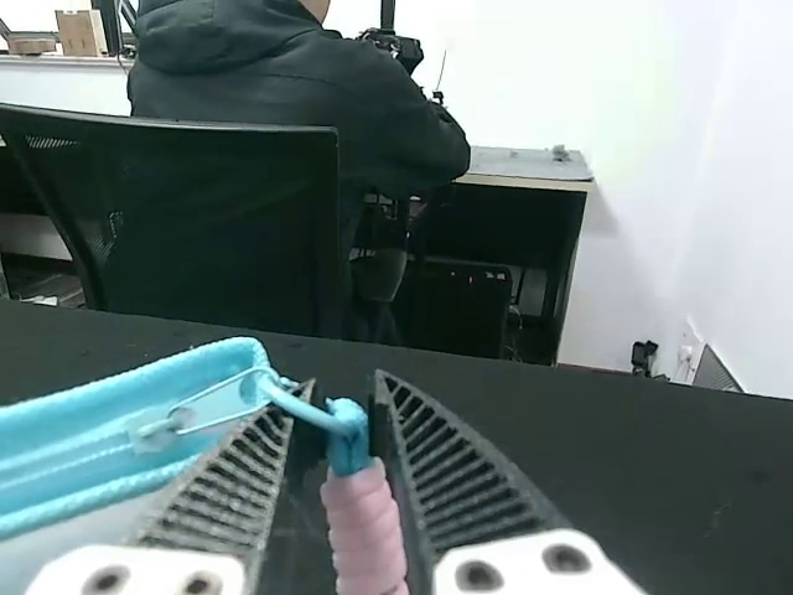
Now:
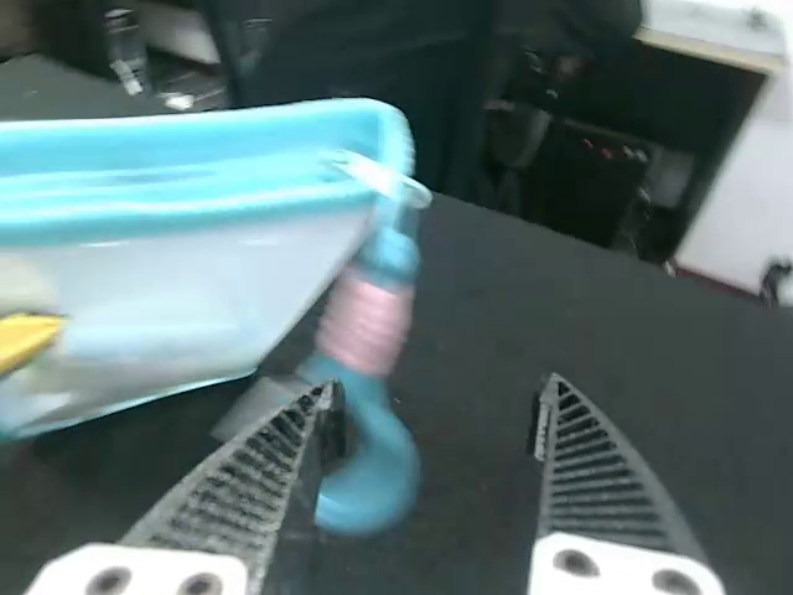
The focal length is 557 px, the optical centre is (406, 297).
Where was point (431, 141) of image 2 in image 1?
[299, 296]
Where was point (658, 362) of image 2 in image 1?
[541, 450]
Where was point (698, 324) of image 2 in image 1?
[569, 405]
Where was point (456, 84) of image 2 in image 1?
[311, 241]
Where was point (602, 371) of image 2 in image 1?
hidden
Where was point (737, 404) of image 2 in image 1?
[623, 473]
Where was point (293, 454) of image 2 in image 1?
on the gripper
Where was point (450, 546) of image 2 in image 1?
out of view
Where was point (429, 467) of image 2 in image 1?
out of view
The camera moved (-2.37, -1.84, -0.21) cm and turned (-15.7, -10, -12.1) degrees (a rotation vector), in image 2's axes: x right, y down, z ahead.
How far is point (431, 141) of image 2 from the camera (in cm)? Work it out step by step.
In image 1: (299, 296)
Lens distortion: small
Without the rotation = (299, 296) rotated by (15.7, 10, 12.1) degrees = (414, 129)
Shift in x = 414 - 431 = -17 px
Pixels from centre = 414 - 406 = 8 px
Depth = (focal length * move right - pixels from centre * move ahead) / shift = (557 * (-2.37) - 8 * (-0.21)) / (-17) = (-1320.09 - (-1.68)) / (-17) = -1318.41 / (-17) = 77.6 cm
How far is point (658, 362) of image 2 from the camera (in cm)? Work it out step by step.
In image 1: (541, 450)
Lens distortion: small
Without the rotation = (541, 450) rotated by (15.7, 10, 12.1) degrees = (621, 334)
Shift in x = 621 - 658 = -37 px
Pixels from centre = 621 - 406 = 215 px
Depth = (focal length * move right - pixels from centre * move ahead) / shift = (557 * (-2.37) - 215 * (-0.21)) / (-37) = (-1320.09 - (-45.15)) / (-37) = -1274.94 / (-37) = 34.5 cm
